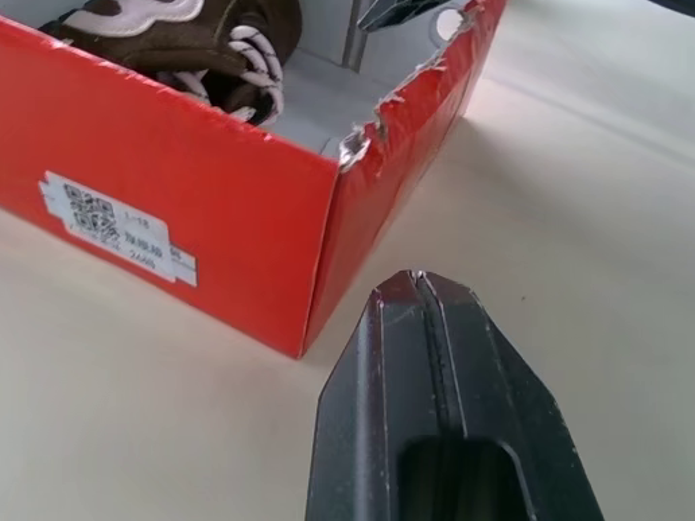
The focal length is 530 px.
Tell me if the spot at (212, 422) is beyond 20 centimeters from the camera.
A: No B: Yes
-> A: No
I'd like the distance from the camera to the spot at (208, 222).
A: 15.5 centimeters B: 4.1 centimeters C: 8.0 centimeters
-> A: 15.5 centimeters
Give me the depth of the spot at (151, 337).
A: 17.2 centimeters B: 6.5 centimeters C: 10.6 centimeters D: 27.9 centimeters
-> A: 17.2 centimeters
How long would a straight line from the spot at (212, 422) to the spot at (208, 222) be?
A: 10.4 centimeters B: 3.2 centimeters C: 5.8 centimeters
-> C: 5.8 centimeters
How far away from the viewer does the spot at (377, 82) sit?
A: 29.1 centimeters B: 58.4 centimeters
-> A: 29.1 centimeters
